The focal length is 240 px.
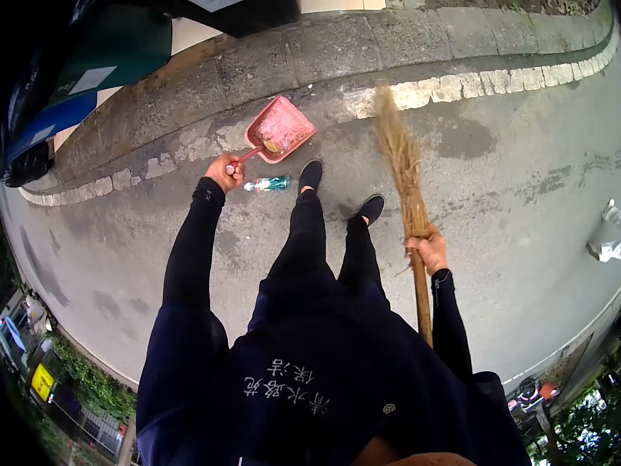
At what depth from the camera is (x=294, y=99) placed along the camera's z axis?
3.483 feet

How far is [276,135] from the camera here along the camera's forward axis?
3.622 feet

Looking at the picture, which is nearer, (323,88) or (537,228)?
(323,88)

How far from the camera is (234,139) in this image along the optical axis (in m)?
1.156

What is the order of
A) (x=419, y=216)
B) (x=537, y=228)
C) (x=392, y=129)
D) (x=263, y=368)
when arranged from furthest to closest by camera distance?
(x=537, y=228), (x=392, y=129), (x=419, y=216), (x=263, y=368)

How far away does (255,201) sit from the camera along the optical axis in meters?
1.298

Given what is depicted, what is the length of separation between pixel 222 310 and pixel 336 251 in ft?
3.705

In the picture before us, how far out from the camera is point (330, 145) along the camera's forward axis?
111.6cm

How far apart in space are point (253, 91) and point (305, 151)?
16.48 inches

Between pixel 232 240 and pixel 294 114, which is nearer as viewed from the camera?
pixel 294 114

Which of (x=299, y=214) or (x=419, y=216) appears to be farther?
(x=299, y=214)

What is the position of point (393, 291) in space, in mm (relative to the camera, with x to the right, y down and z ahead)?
(521, 371, 1416)

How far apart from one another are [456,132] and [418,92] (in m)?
0.298

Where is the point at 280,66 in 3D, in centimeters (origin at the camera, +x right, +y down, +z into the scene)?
(-17.3, -78.6, 92.3)

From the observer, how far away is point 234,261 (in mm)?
1501

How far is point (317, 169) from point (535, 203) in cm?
153.8

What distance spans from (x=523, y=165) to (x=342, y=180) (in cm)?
118.8

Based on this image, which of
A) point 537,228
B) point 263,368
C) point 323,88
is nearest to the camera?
point 263,368

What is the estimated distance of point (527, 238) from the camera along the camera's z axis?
1.245 meters

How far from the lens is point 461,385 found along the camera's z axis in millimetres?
207

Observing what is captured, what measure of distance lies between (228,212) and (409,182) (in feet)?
3.412

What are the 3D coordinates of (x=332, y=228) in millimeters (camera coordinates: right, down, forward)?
(121, -23, 1311)

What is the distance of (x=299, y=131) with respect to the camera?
1.089 metres
